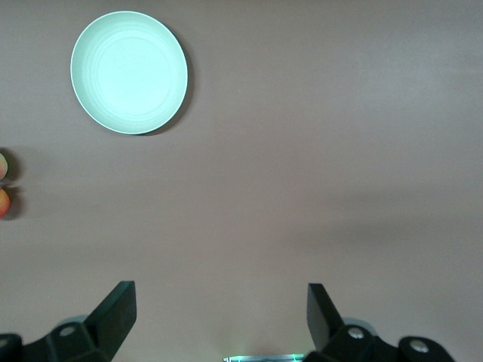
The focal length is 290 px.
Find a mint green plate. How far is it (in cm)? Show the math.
Position in the image: (130, 69)
Opposite edges: (85, 29), (172, 116)
Span in pixels = √((172 − 85)² + (116 − 29)²) = 123 px
Physical span ≈ 22.3 cm
Distance = focal length × physical span / span in pixels = 290 × 22.3 / 123 = 52.6 cm
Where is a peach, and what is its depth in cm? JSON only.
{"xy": [4, 197], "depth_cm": 59.6}
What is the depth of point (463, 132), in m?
0.593
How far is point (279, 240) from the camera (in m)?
0.640
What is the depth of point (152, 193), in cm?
62.6
